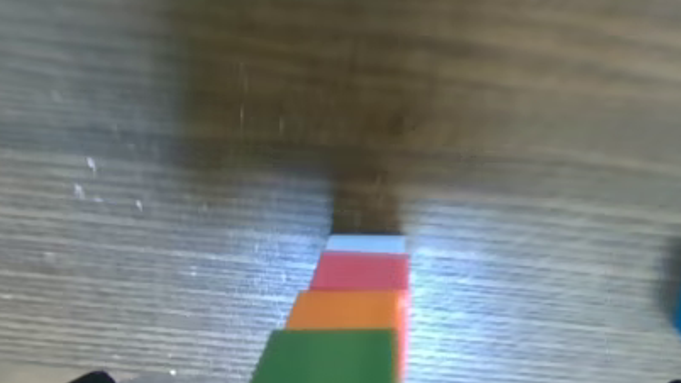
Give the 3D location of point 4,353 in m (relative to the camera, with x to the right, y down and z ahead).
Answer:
(-0.125, 0.061, 0.212)

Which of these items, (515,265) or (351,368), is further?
(515,265)

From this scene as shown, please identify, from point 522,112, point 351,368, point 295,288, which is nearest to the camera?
point 351,368

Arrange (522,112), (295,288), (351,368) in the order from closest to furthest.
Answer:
(351,368) → (522,112) → (295,288)

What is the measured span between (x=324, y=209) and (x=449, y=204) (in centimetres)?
4.2

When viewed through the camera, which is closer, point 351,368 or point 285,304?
point 351,368

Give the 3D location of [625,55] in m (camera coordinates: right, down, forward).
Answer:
(0.089, -0.042, 0.169)

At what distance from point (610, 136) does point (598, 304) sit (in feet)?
0.20

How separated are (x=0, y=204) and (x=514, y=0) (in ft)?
0.60

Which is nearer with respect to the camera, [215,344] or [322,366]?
[322,366]

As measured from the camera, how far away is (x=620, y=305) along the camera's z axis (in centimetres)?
18.7

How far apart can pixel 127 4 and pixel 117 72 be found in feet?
0.07

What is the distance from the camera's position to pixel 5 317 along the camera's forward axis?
209 millimetres

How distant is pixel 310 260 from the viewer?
0.635 feet

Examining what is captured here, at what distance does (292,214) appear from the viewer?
190mm

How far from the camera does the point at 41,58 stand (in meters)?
0.19

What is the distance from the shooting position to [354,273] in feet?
0.48

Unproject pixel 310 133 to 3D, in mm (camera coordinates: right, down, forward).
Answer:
(-9, -19, 184)

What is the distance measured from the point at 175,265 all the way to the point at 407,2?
11.7cm

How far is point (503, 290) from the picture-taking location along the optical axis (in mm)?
190

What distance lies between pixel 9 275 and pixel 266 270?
3.63 inches

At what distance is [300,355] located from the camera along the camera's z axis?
10.4cm

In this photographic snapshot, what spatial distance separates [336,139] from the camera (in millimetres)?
183
